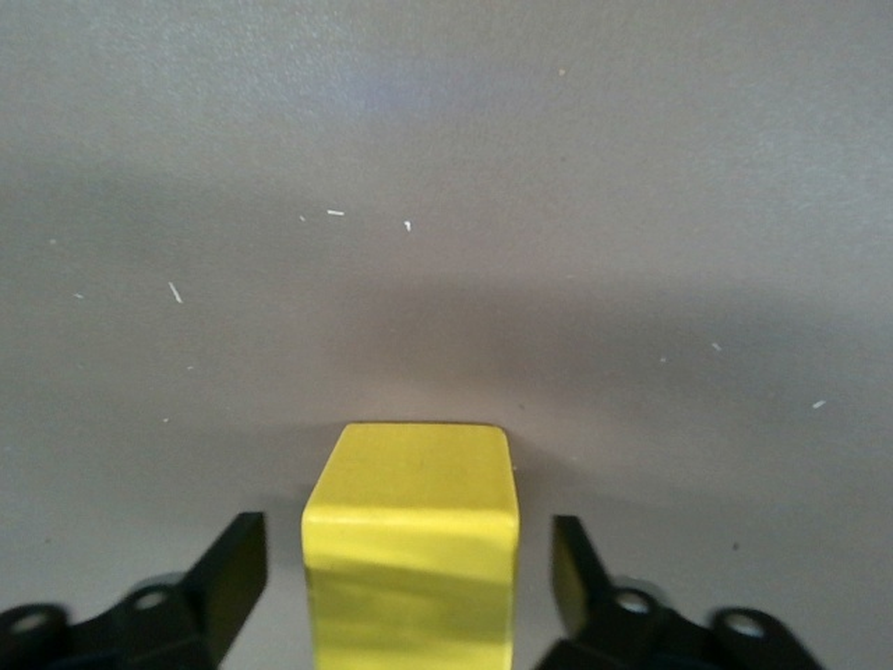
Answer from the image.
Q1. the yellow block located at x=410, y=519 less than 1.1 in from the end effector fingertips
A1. No

